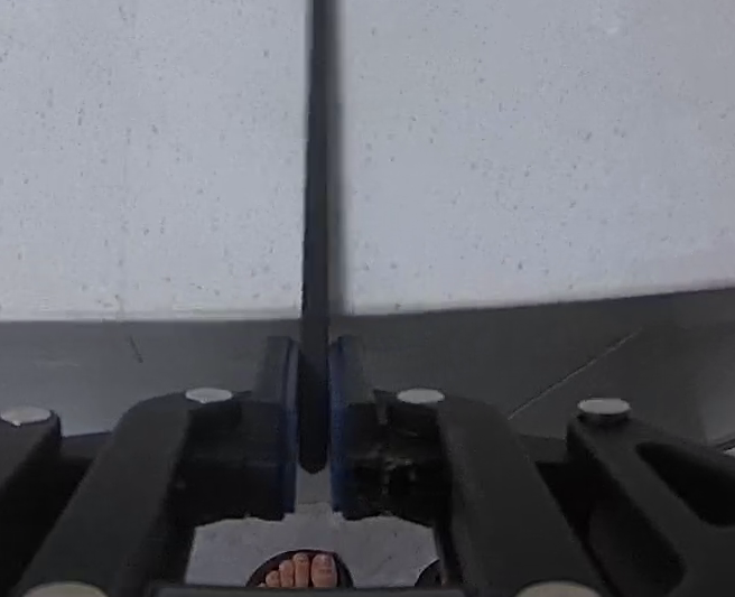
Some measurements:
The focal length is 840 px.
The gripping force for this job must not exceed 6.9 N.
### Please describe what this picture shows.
A black gripper holds a slender dark stick in front of a pale speckled surface with a dark grey area below it, and a person's toes are visible at the bottom.

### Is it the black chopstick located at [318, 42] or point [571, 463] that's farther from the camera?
the black chopstick located at [318, 42]

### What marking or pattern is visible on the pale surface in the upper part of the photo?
The pale surface is marked with small, scattered dark specks.

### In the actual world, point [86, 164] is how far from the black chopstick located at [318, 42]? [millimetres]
~65 mm

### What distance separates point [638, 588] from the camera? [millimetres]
~76 mm

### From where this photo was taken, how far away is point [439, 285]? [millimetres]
~186 mm

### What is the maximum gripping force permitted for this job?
6.9 N

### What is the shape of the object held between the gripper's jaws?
The object is long, thin and straight, like a rod.

